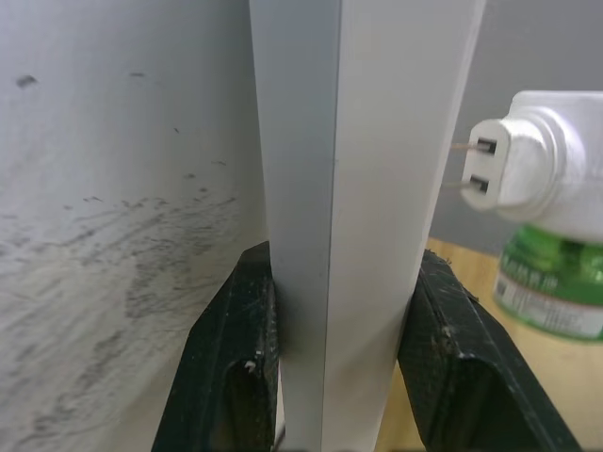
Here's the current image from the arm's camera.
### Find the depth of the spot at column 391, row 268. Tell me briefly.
Around 67 millimetres.

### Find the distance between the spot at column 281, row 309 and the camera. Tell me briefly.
Close to 75 millimetres.

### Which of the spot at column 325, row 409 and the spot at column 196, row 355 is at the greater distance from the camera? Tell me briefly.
It would be the spot at column 325, row 409.

